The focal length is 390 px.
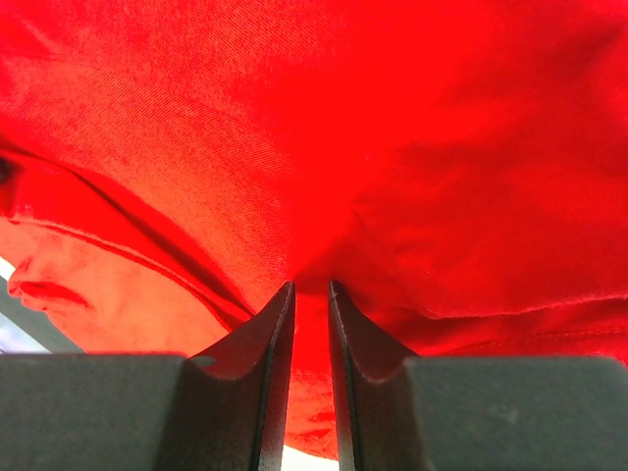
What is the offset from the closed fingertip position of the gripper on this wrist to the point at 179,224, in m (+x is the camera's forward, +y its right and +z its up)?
(0.022, -0.059, 0.026)

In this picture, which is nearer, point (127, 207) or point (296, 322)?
point (296, 322)

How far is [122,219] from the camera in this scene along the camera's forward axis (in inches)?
7.51

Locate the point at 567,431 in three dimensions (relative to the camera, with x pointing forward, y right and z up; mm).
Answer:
(30, 20, -15)

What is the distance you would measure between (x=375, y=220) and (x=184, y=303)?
0.139 meters

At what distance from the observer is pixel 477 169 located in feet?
0.314

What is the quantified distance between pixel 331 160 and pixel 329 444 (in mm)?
171

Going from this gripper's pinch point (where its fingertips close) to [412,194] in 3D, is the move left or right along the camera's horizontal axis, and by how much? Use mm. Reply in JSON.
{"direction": "right", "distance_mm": 29}

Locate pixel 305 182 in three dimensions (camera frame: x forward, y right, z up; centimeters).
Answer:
(12.4, -0.3, 1.9)

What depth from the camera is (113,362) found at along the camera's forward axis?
34mm

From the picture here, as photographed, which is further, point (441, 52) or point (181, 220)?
point (181, 220)

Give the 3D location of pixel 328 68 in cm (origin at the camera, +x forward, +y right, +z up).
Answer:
(9.8, 0.4, 4.4)

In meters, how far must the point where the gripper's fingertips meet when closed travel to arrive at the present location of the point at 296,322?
0.023

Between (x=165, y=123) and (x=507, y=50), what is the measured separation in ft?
0.373

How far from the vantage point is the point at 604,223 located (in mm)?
86

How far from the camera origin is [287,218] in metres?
0.136

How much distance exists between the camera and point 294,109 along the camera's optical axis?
0.359 ft

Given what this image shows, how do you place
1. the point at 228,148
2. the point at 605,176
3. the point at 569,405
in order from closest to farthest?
the point at 569,405 < the point at 605,176 < the point at 228,148

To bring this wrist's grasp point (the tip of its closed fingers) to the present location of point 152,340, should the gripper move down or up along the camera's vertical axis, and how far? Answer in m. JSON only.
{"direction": "down", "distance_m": 0.051}

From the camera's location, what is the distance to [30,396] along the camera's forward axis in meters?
0.032

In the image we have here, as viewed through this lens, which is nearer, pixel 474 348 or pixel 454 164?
pixel 454 164

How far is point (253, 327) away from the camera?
97 millimetres

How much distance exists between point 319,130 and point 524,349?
0.091m

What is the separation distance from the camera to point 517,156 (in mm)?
89

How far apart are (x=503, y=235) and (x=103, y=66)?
5.74 inches

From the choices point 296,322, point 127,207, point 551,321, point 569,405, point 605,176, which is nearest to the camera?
point 569,405

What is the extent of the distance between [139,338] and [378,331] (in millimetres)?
236
